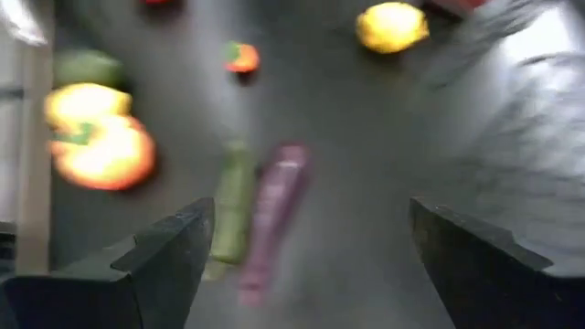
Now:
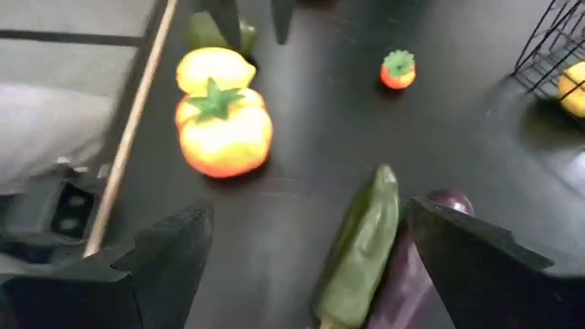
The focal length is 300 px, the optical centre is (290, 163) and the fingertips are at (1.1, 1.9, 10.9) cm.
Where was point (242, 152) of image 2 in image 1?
[125, 165]
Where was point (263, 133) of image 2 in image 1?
[137, 147]
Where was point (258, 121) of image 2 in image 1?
[127, 140]
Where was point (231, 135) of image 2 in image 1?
[109, 155]
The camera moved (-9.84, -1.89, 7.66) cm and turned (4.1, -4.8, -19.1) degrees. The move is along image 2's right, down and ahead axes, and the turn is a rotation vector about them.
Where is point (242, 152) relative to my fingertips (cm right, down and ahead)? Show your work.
Same point in image 1: (125, 165)
Lens distortion: small
Corrected for the turn = (125, 165) rotated by (-4.1, 4.8, 19.1) degrees = (161, 138)
Parallax in x = 161 - 242 = -81 px
Pixels from centre = 161 - 290 = -129 px
Depth = (focal length * move right - pixels from centre * move ahead) / parallax = (300 * (-9.84) - (-129) * 7.66) / (-81) = (-2952 - (-988.14)) / (-81) = -1963.86 / (-81) = 24.2 cm
Right of the camera = (x - centre x) * depth / focal length = (242 - 290) * 24.2 / 300 = -3.9 cm
Down from the camera = (y - centre y) * depth / focal length = (152 - 163) * 24.2 / 300 = -0.9 cm
Offset = (right, down, depth) - fingertips = (-3.9, -0.9, 24.2) - (1.1, 1.9, 10.9) = (-5.0, -2.8, 13.3) cm
Is that point where the fingertips would close? no
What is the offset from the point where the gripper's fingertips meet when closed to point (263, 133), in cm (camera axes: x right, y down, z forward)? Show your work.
Same point in image 1: (137, 147)
Lens distortion: small
Corrected for the turn = (137, 147) rotated by (-4.1, 4.8, 19.1) degrees = (177, 125)
Parallax in x = 177 - 263 = -86 px
Pixels from centre = 177 - 290 = -113 px
Depth = (focal length * move right - pixels from centre * move ahead) / parallax = (300 * (-9.84) - (-113) * 7.66) / (-86) = (-2952 - (-865.58)) / (-86) = -2086.42 / (-86) = 24.3 cm
Right of the camera = (x - centre x) * depth / focal length = (263 - 290) * 24.3 / 300 = -2.2 cm
Down from the camera = (y - centre y) * depth / focal length = (133 - 163) * 24.3 / 300 = -2.4 cm
Offset = (right, down, depth) - fingertips = (-2.2, -2.4, 24.3) - (1.1, 1.9, 10.9) = (-3.3, -4.3, 13.4) cm
Is that point where the fingertips would close? no
